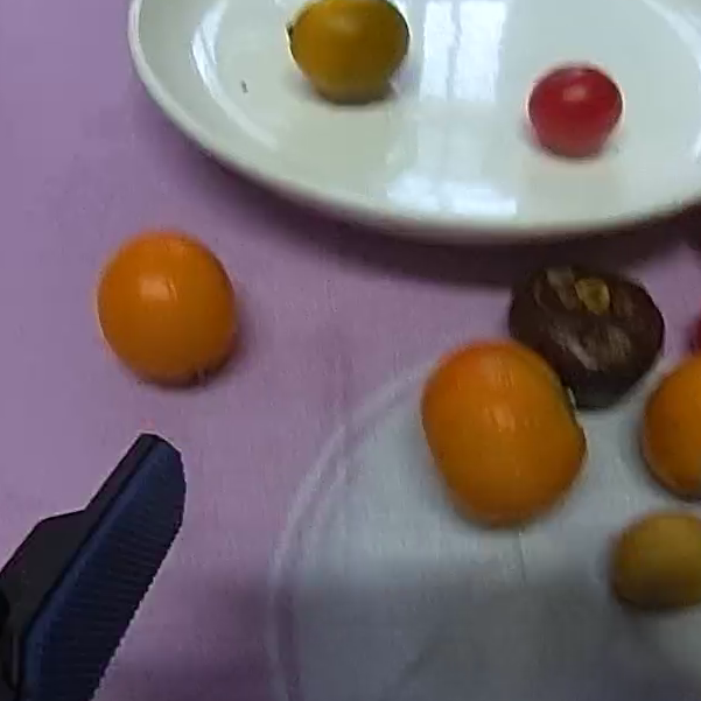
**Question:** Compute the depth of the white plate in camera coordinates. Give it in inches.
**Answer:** Approximately 9.8in.

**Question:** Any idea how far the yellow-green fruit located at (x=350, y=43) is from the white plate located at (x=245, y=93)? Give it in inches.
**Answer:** That's roughly 1.8in.

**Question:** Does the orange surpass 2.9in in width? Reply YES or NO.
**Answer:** NO

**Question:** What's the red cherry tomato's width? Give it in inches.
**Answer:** 1.2in

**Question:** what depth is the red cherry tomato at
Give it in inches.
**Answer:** Roughly 8.8in.

